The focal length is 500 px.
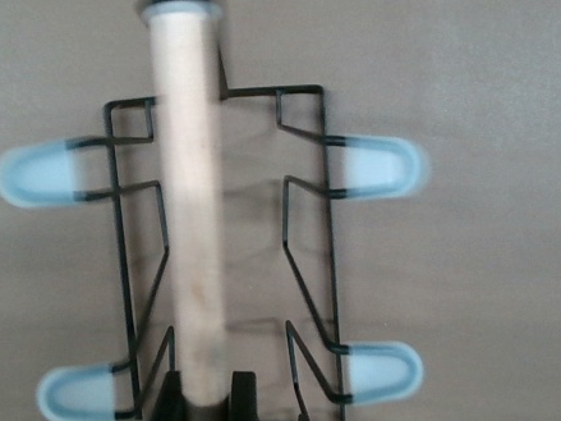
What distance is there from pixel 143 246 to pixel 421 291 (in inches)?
6.88

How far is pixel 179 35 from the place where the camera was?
0.120 metres

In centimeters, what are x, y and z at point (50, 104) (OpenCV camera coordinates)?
(-14.1, -6.5, 29.3)

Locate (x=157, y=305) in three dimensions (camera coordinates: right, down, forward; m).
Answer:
(-0.078, 0.060, 0.308)

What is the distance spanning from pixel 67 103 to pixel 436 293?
25.7cm

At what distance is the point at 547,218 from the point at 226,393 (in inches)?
10.00

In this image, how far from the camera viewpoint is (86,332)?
0.307 m

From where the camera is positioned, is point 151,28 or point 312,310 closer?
point 151,28

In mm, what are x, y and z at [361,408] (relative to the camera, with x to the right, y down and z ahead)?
(51, 127, 320)

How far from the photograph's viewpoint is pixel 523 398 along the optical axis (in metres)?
0.324

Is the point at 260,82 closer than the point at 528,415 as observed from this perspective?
Yes

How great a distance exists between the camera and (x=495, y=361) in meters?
0.321

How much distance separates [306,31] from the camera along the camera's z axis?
0.297 metres

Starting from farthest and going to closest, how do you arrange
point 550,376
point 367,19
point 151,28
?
point 550,376 → point 367,19 → point 151,28

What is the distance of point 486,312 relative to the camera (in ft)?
1.042

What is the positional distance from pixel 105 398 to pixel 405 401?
216mm

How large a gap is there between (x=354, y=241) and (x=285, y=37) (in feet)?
0.426

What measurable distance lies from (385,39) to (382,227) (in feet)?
0.369

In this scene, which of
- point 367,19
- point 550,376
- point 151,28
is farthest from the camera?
point 550,376

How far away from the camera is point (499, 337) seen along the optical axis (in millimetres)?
320

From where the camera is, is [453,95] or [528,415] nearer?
[453,95]

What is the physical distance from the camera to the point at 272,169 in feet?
0.995

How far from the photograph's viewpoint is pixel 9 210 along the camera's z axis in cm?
29.8
